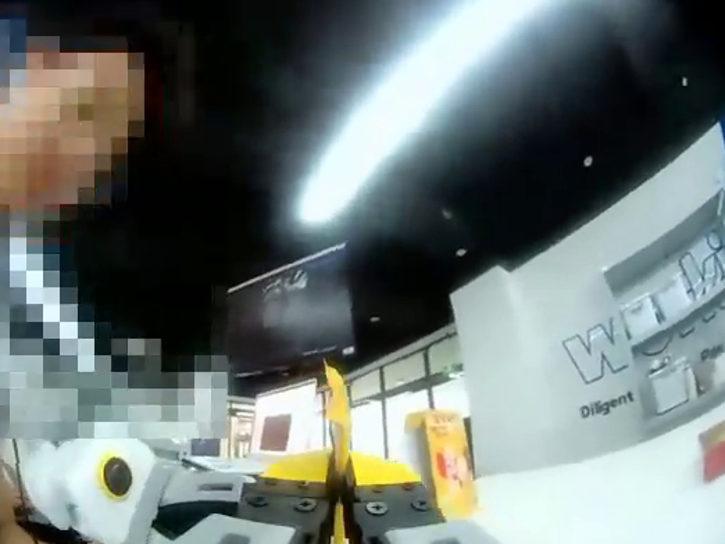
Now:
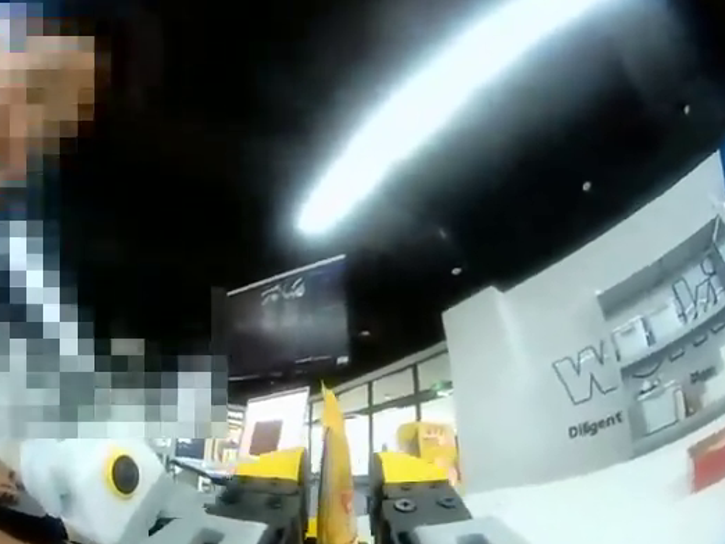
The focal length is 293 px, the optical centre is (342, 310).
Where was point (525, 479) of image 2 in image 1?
[539, 460]
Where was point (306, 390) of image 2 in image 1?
[313, 382]
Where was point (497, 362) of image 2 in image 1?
[507, 342]
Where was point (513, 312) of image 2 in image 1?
[521, 292]
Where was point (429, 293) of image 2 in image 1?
[436, 275]
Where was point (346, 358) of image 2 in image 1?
[352, 348]
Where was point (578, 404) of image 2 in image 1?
[589, 383]
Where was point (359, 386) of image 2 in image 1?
[370, 372]
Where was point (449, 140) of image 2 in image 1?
[446, 121]
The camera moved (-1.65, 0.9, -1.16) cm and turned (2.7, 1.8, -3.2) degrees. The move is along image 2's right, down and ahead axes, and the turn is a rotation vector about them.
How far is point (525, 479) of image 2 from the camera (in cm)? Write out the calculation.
In image 1: (539, 460)
Lens distortion: too large to triangulate
Estimated depth ≈ 179.5 cm
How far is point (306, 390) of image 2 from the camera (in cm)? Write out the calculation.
In image 1: (313, 382)
Lens distortion: small
Corrected for the turn = (313, 382) rotated by (-2.7, -1.8, 3.2) degrees = (299, 395)
Parallax in x = 299 − 306 = -7 px, too small to triangulate
Estimated depth ≈ 79.0 cm
